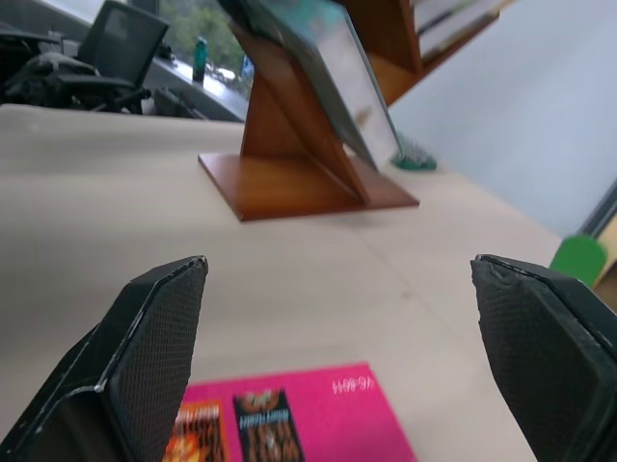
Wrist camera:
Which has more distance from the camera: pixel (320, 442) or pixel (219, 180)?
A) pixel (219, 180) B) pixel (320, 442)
A

